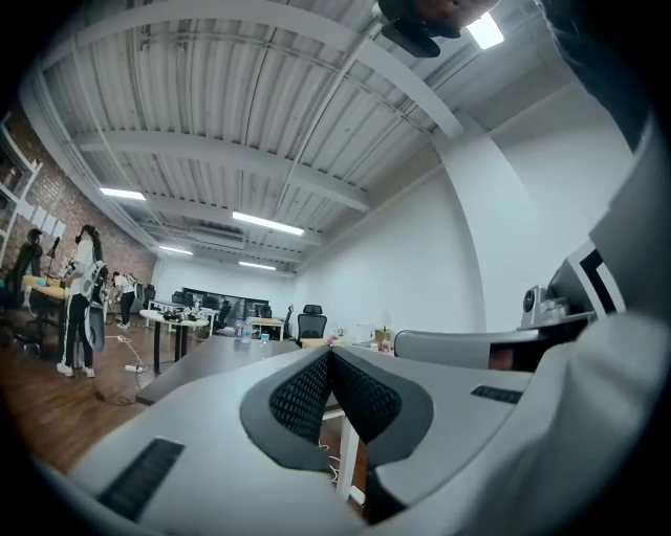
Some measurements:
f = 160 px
The estimated depth of the spot at [271, 192] from the camera is 2.52 m.
The spot at [209, 206] appears at a camera distance of 2.74 m.
The spot at [211, 236] has a depth from the camera of 3.40 m.
